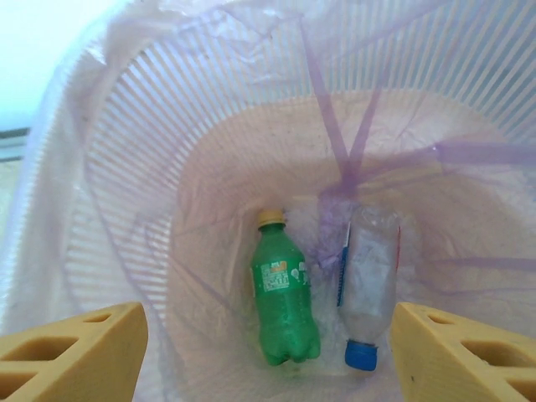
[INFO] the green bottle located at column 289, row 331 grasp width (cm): 5.7
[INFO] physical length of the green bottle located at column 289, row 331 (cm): 15.9
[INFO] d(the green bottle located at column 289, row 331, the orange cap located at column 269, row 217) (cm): 12.5
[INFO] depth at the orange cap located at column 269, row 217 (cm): 38.3
